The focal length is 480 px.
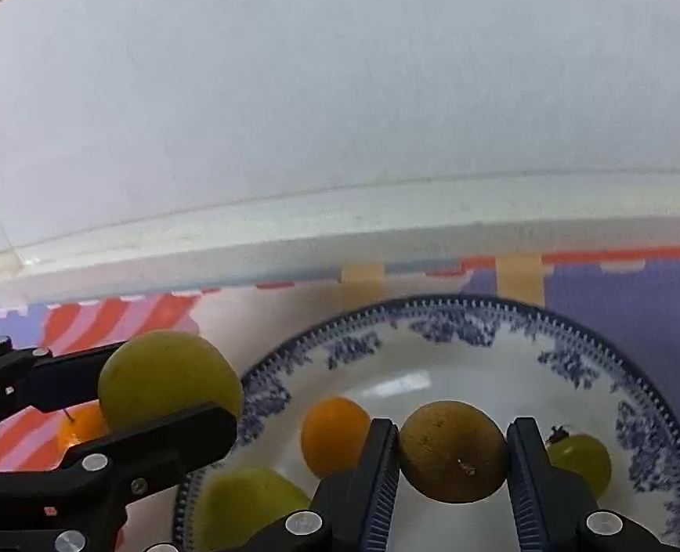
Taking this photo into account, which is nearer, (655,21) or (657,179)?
(655,21)

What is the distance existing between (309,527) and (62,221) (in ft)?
1.11

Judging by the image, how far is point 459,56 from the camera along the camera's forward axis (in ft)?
0.67

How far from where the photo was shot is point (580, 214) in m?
0.23

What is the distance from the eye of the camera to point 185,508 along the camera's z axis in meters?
0.19

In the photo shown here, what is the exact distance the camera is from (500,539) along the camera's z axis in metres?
0.15

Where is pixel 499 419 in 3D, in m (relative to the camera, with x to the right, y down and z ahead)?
(0.068, 0.062, 0.195)

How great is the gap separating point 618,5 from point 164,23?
0.730ft

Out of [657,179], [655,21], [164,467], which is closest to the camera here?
[164,467]

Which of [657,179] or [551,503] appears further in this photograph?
[657,179]

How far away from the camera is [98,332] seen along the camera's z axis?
32.8 cm

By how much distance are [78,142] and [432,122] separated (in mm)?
226

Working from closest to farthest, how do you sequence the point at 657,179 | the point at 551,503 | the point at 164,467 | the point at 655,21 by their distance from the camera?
the point at 551,503 < the point at 164,467 < the point at 655,21 < the point at 657,179

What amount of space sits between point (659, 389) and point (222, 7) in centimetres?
27.8

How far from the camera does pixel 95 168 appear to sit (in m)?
0.29

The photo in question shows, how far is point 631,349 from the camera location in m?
0.20

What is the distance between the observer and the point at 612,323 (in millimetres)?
209

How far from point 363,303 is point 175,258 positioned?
13.1 cm

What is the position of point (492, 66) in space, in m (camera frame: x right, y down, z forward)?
(0.067, -0.100, 0.204)

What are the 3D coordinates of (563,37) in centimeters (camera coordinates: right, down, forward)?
(9.6, -11.2, 18.5)

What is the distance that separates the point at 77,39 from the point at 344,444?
0.26 metres

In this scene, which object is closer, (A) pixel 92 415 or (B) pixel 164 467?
(B) pixel 164 467

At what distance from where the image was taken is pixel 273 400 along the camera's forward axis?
0.23 m
